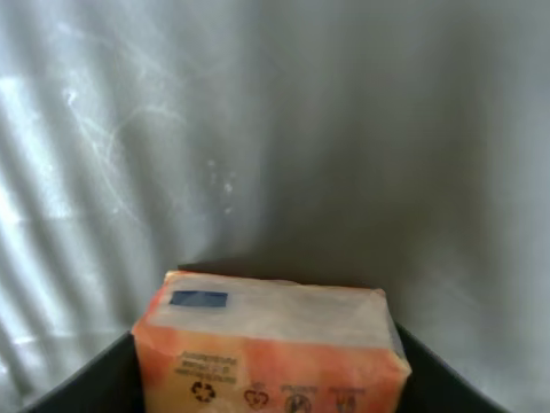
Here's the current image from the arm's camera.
the point at column 387, row 336 distance from viewpoint (cm): 7
the point at column 203, row 299 distance from lens (cm): 8
range to the point at column 84, row 329 (cm): 10
distance from camera to the point at column 46, row 38 (cm): 7
camera-nearest of the point at column 130, row 55 and the point at column 54, row 297: point at column 130, row 55
